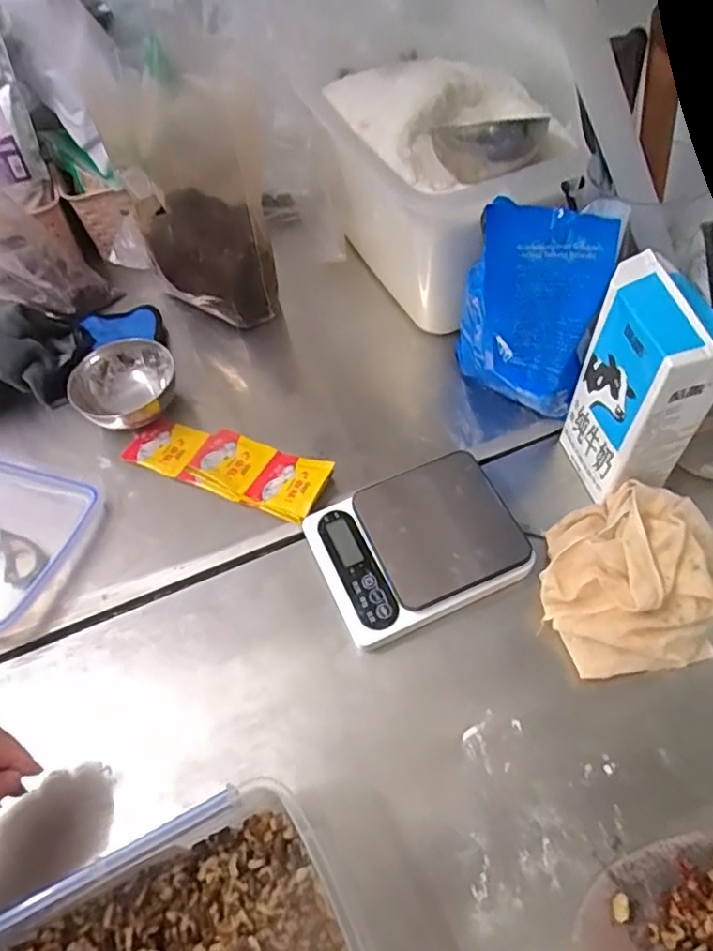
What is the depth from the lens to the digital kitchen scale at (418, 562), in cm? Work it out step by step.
Opposite edges: (330, 592), (508, 508)
Actual size parallel to the image plane ~ 17.7 cm
Apparent size = sqrt((508 - 330)**2 + (592 - 508)**2) = 197 px
Focal length ~ 610 px
Distance = focal length * actual size / apparent size = 610 * 17.7 / 197 = 54.8 cm
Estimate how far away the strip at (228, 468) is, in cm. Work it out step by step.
Opposite edges: (133, 438), (321, 494)
Actual size parallel to the image plane ~ 20.1 cm
Apparent size = sqrt((321 - 133)**2 + (494 - 438)**2) = 196 px
Distance = focal length * actual size / apparent size = 610 * 20.1 / 196 = 62.6 cm
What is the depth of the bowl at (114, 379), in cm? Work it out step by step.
Opposite edges: (66, 386), (175, 386)
Actual size parallel to the image plane ~ 11.8 cm
Apparent size = 175 - 66 = 109 px
Distance = focal length * actual size / apparent size = 610 * 11.8 / 109 = 66.0 cm
